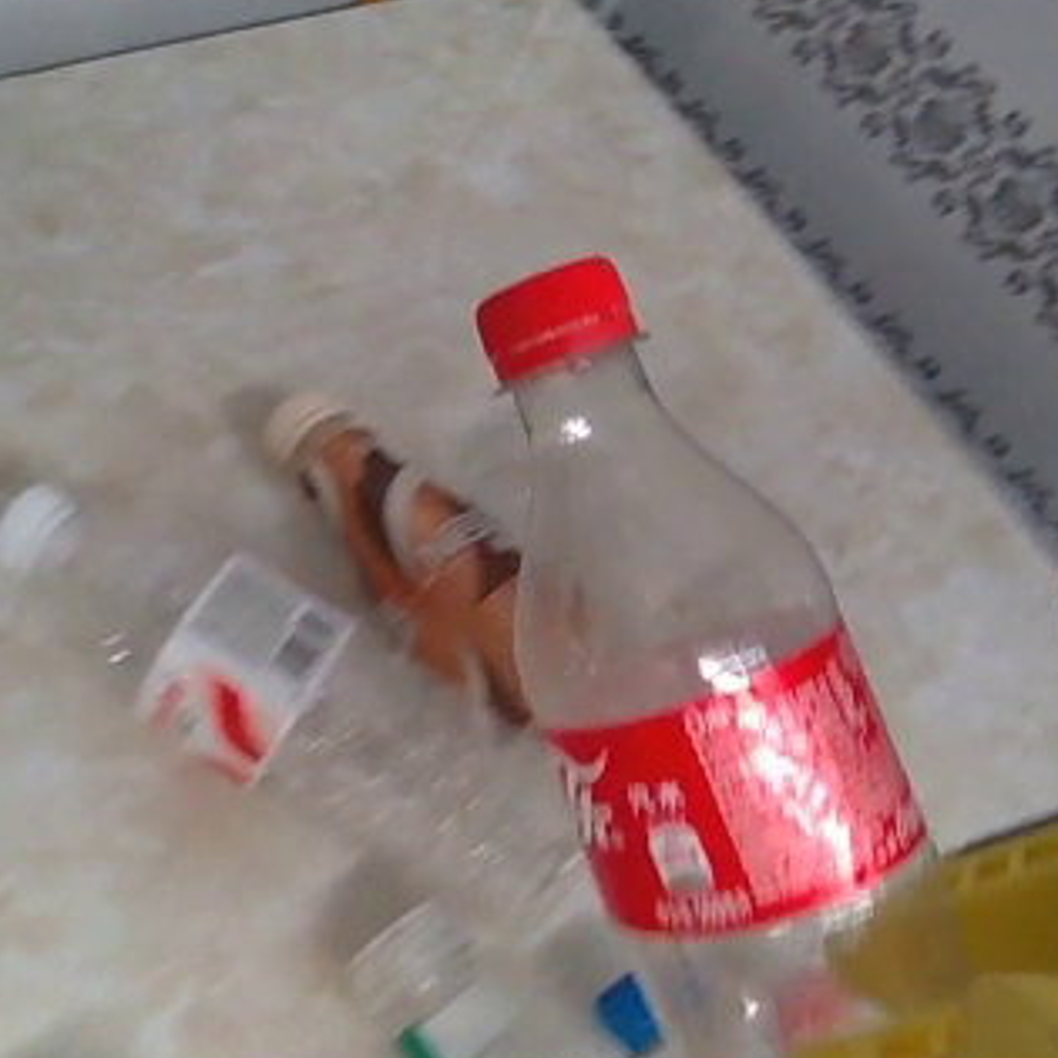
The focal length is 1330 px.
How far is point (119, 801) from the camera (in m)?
0.455
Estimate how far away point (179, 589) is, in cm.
50.2
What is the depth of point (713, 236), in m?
0.708
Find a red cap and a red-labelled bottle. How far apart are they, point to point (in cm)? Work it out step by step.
Red cap: pixel (572, 307), depth ~ 25.1 cm
Red-labelled bottle: pixel (750, 827), depth ~ 24.0 cm
Difference in the image plane ~ 10.1 cm
Depth difference = 25.1 - 24.0 = 1.1 cm
Straight-line distance = sqrt(difference in the image plane**2 + depth difference**2) = sqrt(10.1**2 + 1.1**2) = 10.2 cm
